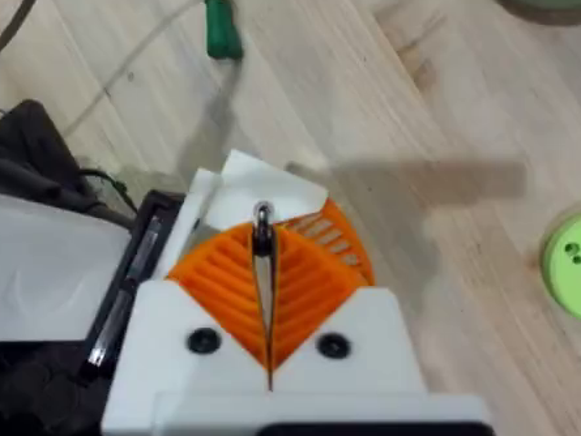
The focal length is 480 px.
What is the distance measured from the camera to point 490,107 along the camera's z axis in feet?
1.25

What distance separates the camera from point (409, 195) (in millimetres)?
395

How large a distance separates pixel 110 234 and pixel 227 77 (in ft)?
0.77

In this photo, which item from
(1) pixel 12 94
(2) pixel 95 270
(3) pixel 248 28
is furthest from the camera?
(1) pixel 12 94

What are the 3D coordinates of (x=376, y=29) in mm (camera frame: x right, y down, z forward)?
(69, -152, 387)

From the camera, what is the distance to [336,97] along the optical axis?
395 millimetres

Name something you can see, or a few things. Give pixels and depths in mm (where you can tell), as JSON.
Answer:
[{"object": "thin metal pin", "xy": [264, 227]}, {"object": "vegetable", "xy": [222, 29], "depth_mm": 380}]

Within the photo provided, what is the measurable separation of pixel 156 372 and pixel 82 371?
0.382 feet

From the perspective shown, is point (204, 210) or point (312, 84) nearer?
point (204, 210)

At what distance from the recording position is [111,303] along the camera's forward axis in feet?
0.71

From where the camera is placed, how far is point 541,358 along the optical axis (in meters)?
0.39

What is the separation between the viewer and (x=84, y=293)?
0.21 m

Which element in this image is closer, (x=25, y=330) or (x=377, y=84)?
(x=25, y=330)

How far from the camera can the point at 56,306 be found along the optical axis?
196 millimetres

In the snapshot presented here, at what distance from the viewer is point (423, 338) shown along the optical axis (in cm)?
40.4

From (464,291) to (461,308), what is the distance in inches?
0.56

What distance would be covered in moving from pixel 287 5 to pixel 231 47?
0.192ft

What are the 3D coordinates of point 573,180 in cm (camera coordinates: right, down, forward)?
(21.5, -2.9, 38.0)
